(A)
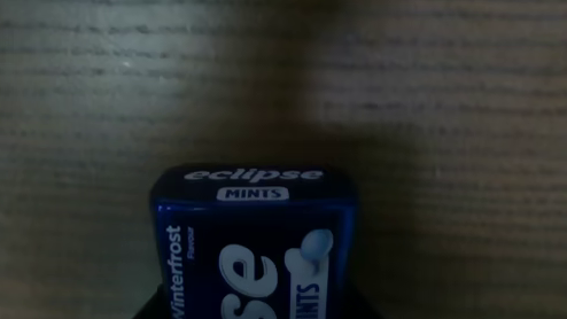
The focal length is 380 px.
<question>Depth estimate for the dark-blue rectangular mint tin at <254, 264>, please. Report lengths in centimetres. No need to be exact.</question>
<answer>~7cm</answer>
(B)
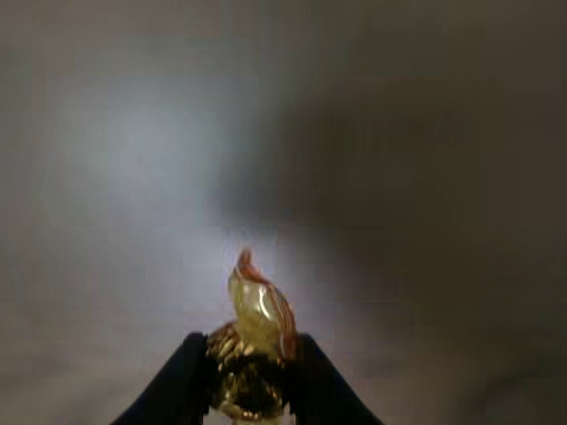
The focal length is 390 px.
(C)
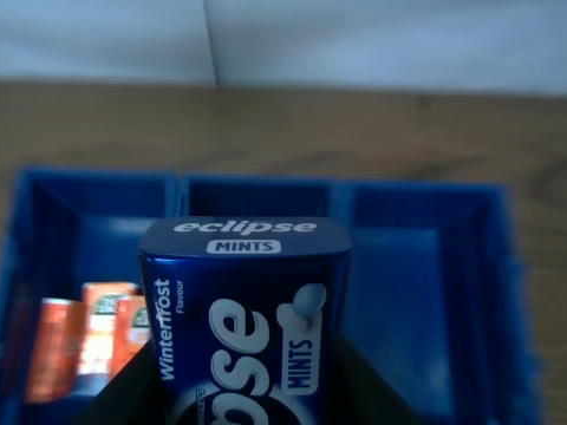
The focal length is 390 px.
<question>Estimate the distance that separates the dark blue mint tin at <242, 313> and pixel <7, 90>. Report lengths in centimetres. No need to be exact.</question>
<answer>~40cm</answer>
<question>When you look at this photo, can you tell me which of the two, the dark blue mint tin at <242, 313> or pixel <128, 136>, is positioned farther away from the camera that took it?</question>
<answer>pixel <128, 136></answer>
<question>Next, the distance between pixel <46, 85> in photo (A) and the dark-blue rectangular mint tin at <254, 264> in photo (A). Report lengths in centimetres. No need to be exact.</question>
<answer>~6cm</answer>
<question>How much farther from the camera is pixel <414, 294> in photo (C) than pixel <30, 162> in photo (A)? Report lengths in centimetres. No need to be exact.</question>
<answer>22cm</answer>
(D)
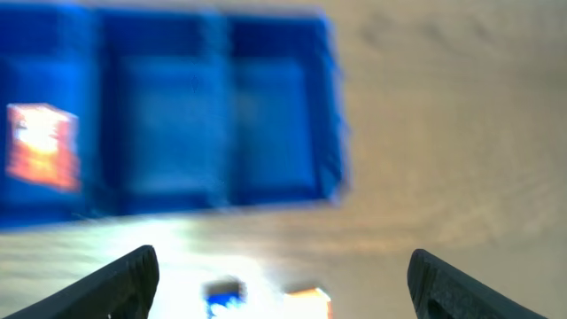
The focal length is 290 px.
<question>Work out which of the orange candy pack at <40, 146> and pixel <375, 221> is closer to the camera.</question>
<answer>the orange candy pack at <40, 146></answer>
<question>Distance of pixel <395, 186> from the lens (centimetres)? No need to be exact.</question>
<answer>~33cm</answer>
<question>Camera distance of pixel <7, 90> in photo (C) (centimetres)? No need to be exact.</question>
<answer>~35cm</answer>
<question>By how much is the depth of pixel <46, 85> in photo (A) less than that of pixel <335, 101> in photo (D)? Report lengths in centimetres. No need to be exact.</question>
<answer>16cm</answer>
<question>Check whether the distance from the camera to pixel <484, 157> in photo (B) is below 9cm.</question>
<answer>no</answer>
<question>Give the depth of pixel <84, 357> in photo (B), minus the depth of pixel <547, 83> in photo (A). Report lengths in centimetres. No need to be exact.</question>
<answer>12cm</answer>
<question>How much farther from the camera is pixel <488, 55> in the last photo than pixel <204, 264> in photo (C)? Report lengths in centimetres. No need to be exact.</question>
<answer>34cm</answer>
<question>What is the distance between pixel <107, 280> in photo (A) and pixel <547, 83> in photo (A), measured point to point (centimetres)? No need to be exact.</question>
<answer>~12cm</answer>
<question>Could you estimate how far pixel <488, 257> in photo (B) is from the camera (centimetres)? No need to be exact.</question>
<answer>~21cm</answer>
